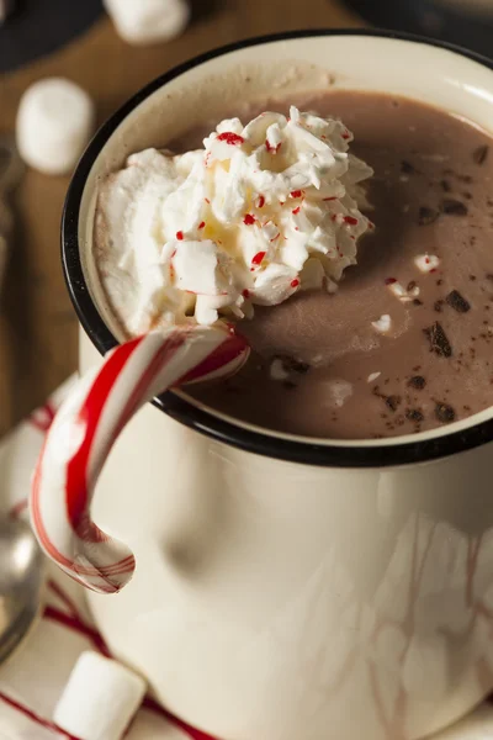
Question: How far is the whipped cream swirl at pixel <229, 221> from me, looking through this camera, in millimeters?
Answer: 267 mm

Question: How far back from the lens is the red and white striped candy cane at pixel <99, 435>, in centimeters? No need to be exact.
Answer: 24 cm

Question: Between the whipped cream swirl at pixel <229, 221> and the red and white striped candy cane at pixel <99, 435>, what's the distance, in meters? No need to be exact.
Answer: 0.05 m

